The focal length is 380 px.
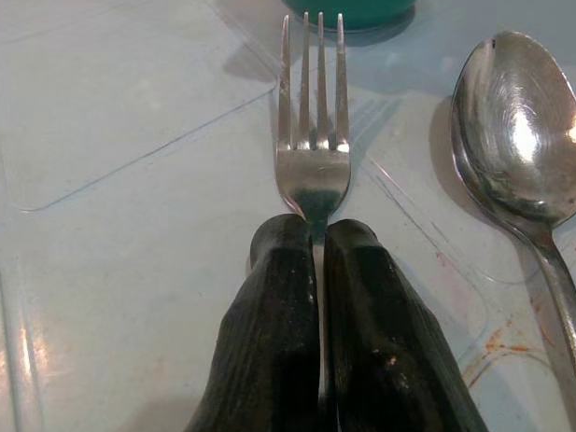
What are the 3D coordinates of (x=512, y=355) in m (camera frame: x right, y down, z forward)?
(0.054, 0.034, 0.091)

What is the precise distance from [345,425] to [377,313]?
0.073 feet

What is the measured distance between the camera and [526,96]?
4.46 inches

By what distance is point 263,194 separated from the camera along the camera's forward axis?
117 millimetres

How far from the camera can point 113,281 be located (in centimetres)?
10.3

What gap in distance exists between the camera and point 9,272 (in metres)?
0.104

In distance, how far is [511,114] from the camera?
0.373 feet

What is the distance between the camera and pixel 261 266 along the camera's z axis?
0.078 m

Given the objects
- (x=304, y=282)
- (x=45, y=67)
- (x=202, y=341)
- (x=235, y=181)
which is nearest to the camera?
(x=304, y=282)

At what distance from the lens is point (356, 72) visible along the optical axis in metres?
0.147

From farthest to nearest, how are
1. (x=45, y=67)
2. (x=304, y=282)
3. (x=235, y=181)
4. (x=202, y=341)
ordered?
(x=45, y=67) > (x=235, y=181) > (x=202, y=341) > (x=304, y=282)

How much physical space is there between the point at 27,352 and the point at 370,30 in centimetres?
16.5

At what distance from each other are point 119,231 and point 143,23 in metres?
0.112

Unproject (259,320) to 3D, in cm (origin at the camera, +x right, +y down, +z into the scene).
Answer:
(-0.5, 1.7, 6.2)

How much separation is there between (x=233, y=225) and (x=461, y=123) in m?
0.077

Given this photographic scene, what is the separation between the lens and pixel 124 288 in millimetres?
101

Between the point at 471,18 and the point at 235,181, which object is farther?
the point at 471,18

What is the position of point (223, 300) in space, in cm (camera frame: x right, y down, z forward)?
(-1.7, 2.2, 9.9)

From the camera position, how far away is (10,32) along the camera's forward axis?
169 mm

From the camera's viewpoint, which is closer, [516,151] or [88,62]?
[516,151]

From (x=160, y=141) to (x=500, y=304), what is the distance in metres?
0.112

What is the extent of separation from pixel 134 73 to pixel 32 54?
0.050 m
